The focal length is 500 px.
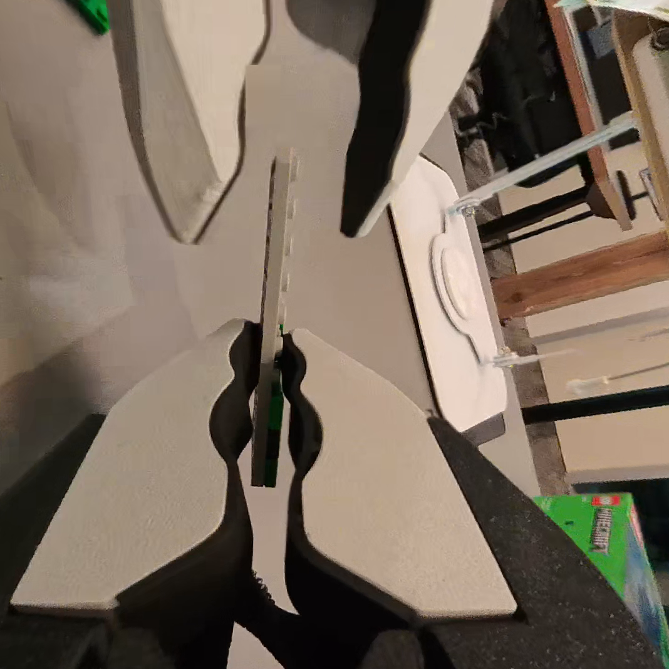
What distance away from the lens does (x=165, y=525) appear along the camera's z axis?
0.226 ft

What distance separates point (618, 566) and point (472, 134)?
2394 millimetres

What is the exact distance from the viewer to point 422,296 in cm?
37.9

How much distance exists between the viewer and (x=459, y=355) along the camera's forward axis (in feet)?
1.35

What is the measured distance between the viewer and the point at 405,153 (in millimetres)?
128

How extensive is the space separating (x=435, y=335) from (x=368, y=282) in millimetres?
85

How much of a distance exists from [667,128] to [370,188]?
0.942ft

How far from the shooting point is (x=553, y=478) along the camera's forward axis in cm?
331.2

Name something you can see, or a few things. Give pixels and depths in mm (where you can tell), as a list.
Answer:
- grey studded plate (279, 257): 113 mm
- loose green plate (94, 10)

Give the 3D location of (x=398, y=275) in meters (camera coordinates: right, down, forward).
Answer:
(0.042, -0.039, 0.365)

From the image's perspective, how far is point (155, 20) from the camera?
81mm

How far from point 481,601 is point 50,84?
190 millimetres

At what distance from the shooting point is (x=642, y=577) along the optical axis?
0.39 metres

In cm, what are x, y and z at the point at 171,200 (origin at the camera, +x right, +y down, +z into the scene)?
(-3.4, -2.7, 10.3)

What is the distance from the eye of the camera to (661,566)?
10.913ft
